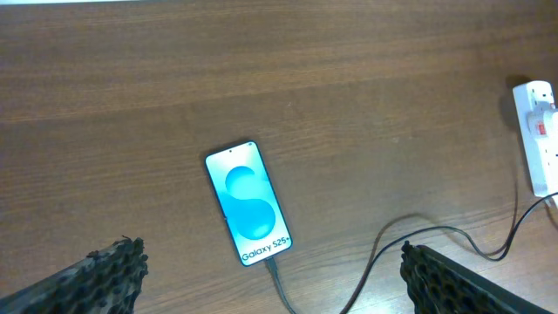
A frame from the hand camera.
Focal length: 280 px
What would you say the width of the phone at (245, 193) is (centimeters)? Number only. 7.4
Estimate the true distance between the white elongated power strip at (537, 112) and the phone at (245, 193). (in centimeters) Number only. 52.3
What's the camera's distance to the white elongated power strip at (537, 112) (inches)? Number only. 19.3
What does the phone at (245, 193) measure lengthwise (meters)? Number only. 0.158
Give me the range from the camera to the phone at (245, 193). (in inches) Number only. 15.1
